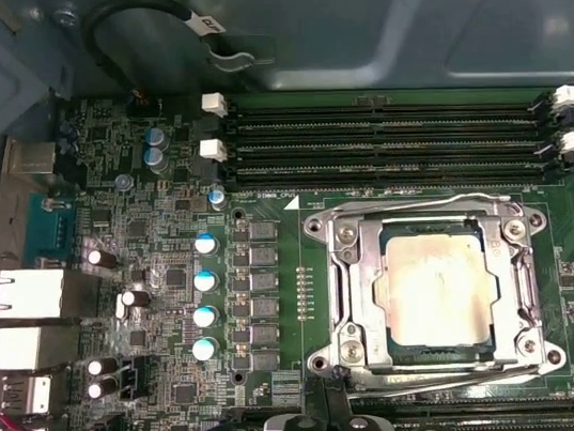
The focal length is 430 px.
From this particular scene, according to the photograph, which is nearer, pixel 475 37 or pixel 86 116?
pixel 475 37

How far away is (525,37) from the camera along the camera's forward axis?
161 mm

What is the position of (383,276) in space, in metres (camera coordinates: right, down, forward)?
(0.038, 0.024, 0.166)

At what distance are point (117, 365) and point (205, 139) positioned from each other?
3.77 inches

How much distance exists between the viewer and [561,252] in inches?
6.86

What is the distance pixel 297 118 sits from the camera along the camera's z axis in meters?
0.186

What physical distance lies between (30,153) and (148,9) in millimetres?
70

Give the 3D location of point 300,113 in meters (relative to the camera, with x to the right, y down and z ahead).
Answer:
(0.006, -0.045, 0.188)

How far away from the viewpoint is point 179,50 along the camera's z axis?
0.166 m

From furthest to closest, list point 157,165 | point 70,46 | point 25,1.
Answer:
1. point 157,165
2. point 70,46
3. point 25,1

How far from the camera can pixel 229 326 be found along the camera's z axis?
0.170 metres

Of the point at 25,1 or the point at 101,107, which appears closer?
the point at 25,1

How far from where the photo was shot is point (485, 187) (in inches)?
7.07

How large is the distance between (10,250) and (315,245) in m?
0.116

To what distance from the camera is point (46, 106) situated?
185mm

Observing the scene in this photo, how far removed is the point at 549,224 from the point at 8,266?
216 millimetres

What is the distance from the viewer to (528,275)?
0.167 meters
